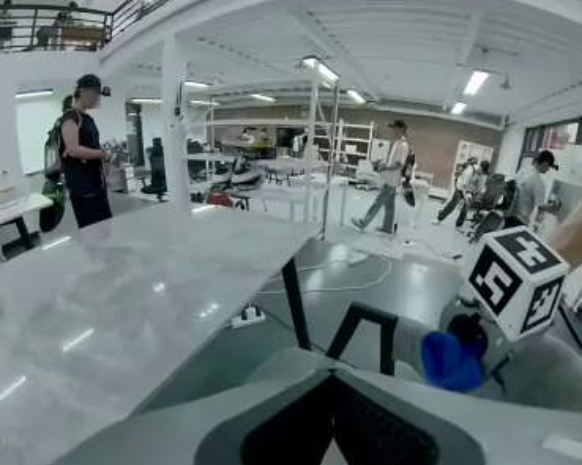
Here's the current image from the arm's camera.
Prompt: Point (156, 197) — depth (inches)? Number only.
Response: 156.2

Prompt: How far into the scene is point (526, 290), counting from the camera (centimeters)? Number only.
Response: 12.5

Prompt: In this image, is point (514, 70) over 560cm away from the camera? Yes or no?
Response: no

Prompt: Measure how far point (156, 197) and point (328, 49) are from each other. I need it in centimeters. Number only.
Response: 362.2

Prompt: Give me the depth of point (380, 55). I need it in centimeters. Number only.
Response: 328.6

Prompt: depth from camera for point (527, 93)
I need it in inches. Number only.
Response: 106.5

